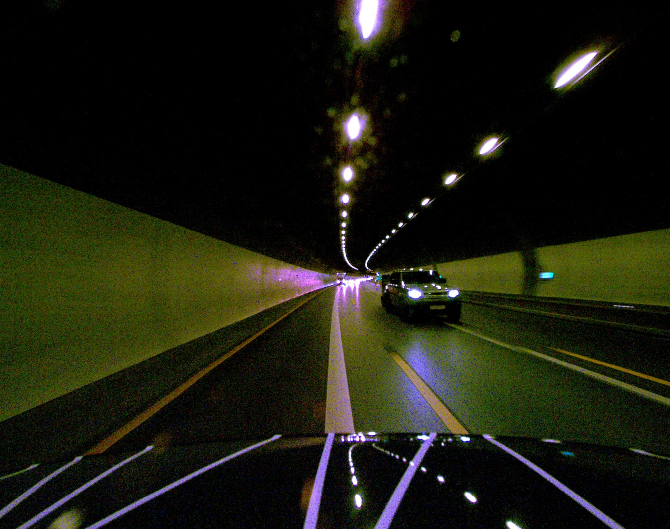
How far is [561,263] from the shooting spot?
1721 centimetres

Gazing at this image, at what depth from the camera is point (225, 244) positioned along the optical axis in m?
10.7

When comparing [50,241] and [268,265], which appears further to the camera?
[268,265]

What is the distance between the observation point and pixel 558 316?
32.5 ft

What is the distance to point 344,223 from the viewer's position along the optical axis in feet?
102

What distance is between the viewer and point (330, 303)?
20.1 metres

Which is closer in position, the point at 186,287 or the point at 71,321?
the point at 71,321

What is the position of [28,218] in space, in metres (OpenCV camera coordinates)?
(-3.98, -0.59, 3.92)

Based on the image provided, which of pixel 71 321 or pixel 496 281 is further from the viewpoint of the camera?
pixel 496 281

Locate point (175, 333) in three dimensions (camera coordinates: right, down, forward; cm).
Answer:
(-394, 171, 734)

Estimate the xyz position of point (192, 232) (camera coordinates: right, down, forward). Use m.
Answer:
(-3.85, -0.85, 8.21)

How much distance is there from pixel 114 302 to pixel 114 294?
0.16m

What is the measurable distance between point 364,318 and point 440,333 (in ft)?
13.1

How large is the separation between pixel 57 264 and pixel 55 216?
2.31 ft

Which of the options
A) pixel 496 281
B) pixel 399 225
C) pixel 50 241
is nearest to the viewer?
pixel 50 241

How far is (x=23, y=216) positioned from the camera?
12.6 ft

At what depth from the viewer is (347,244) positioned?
5606 cm

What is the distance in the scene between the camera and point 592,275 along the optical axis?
15159mm

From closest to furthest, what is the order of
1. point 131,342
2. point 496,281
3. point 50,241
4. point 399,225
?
point 50,241 < point 131,342 < point 496,281 < point 399,225

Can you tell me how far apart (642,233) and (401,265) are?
5131cm

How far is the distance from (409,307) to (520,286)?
1323 centimetres

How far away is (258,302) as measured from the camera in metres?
15.4

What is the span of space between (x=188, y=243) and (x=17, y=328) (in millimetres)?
4567
